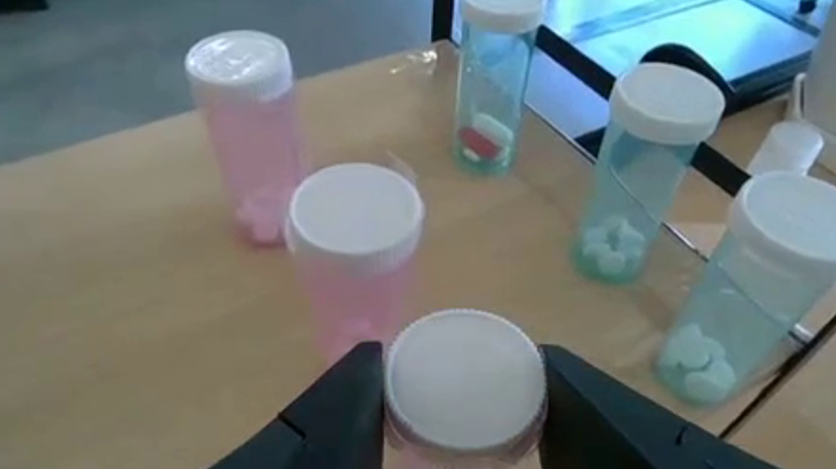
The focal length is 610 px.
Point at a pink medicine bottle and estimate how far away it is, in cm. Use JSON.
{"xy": [466, 390], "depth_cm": 9.6}
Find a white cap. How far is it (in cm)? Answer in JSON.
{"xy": [668, 103], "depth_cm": 15.1}
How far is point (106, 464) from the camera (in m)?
0.150
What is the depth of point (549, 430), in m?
0.095
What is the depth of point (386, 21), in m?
2.302
